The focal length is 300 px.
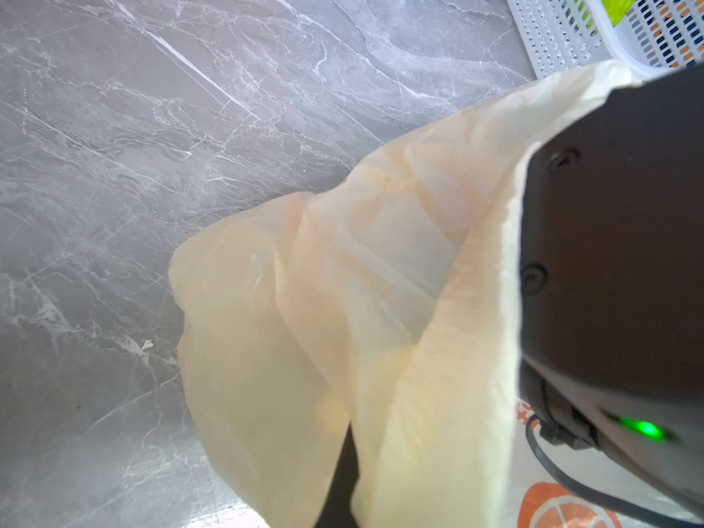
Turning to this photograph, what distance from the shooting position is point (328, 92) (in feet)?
1.020

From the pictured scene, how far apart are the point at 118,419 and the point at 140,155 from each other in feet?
0.638

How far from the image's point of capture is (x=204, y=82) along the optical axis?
0.952 feet

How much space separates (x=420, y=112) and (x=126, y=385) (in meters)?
0.353

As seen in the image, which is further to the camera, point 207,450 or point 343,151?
point 343,151

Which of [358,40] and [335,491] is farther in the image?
[358,40]

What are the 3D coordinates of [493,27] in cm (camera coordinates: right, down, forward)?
(19.1, -29.6, 38.1)

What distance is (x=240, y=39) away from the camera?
0.308 meters

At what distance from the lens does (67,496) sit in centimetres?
20.5

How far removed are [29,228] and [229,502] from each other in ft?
0.794

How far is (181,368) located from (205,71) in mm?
256

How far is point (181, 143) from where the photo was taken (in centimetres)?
27.2

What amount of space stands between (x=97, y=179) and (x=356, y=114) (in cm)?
23.5

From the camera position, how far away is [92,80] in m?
0.272

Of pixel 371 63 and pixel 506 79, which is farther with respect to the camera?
pixel 506 79

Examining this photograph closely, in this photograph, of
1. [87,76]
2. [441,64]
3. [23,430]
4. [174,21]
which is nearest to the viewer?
[23,430]

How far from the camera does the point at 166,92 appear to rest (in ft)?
0.923

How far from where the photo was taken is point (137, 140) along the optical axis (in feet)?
0.874

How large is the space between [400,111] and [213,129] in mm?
190

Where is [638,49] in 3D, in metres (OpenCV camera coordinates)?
(0.418, -0.292, 0.402)

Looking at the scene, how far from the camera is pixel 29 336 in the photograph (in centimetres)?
22.2

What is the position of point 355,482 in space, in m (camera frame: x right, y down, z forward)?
(0.001, 0.044, 0.064)

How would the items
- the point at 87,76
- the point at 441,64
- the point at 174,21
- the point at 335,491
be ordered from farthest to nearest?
the point at 441,64 → the point at 174,21 → the point at 87,76 → the point at 335,491
